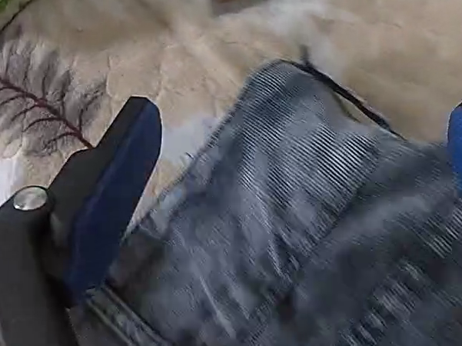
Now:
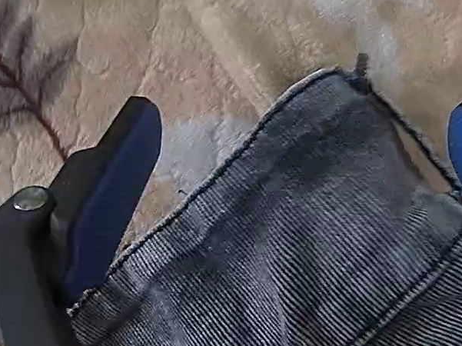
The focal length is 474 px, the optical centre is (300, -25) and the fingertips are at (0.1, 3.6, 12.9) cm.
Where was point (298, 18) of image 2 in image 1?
[261, 38]
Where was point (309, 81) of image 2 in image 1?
[268, 66]
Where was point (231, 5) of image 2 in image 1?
[213, 35]
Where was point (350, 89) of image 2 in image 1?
[297, 69]
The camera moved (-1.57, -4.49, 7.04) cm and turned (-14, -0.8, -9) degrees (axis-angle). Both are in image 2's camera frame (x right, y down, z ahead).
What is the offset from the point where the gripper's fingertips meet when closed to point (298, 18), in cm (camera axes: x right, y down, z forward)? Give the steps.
In image 1: (261, 38)
Lens distortion: small
Without the rotation = (261, 38) rotated by (14, 0.8, 9) degrees = (267, -84)
Parallax in y = -84 − 18 = -102 px
Pixels from centre = -84 − (-25) = -59 px
Depth = (focal length × move down − pixels from centre × move ahead) / parallax = (474 × (-4.49) − (-59) × 7.04) / (-102) = (-2128.26 − (-415.36)) / (-102) = -1712.9 / (-102) = 16.8 cm
Right of the camera = (x − centre x) × depth / focal length = (298 − 300) × 16.8 / 474 = -0.1 cm
Down from the camera = (y − centre y) × depth / focal length = (18 − (-25)) × 16.8 / 474 = 1.5 cm
Offset = (right, down, depth) − fingertips = (-0.1, 1.5, 16.8) − (0.1, 3.6, 12.9) = (-0.2, -2.1, 3.9) cm
Is that point where the fingertips would close? no
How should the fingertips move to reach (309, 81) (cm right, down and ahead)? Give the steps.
In image 1: (268, 66)
Lens distortion: small
Without the rotation = (268, 66) rotated by (14, 0.8, 9) degrees = (270, -56)
Parallax in y = -56 − 81 = -137 px
Pixels from centre = -56 − (-25) = -31 px
Depth = (focal length × move down − pixels from centre × move ahead) / parallax = (474 × (-4.49) − (-31) × 7.04) / (-137) = (-2128.26 − (-218.24)) / (-137) = -1910.02 / (-137) = 13.9 cm
Right of the camera = (x − centre x) × depth / focal length = (309 − 300) × 13.9 / 474 = 0.3 cm
Down from the camera = (y − centre y) × depth / focal length = (81 − (-25)) × 13.9 / 474 = 3.1 cm
Offset = (right, down, depth) − fingertips = (0.3, 3.1, 13.9) − (0.1, 3.6, 12.9) = (0.2, -0.5, 1.0) cm
Is that point where the fingertips would close? maybe
